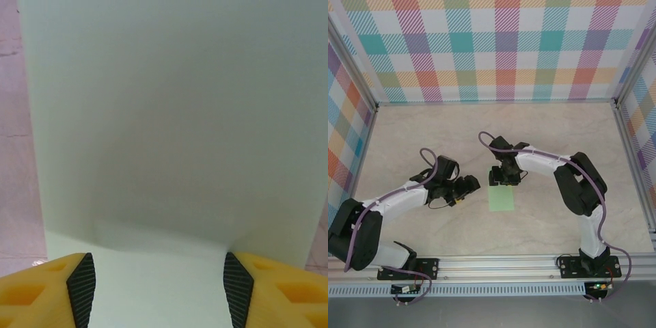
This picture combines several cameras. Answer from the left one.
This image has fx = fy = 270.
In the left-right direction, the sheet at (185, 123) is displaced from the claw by 8mm right.
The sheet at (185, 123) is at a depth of 80mm.
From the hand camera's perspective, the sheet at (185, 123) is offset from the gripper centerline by 48mm up.
